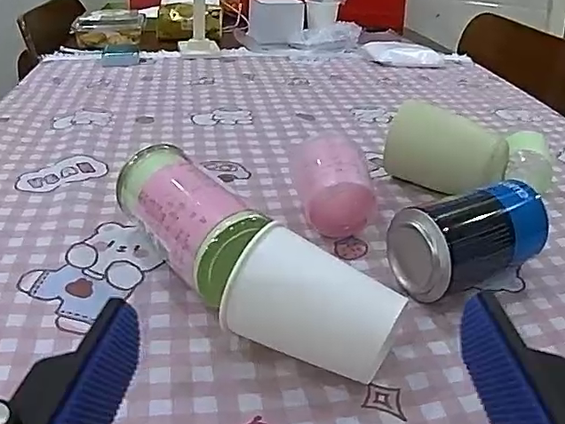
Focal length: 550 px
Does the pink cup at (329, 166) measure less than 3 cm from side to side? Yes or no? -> No
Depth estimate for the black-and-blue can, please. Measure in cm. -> The distance between the lens and the black-and-blue can is 34 cm.
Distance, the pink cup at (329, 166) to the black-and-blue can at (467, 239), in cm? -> Straight-line distance, the pink cup at (329, 166) to the black-and-blue can at (467, 239): 14 cm.
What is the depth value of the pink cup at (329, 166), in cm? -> The range from the camera to the pink cup at (329, 166) is 43 cm.
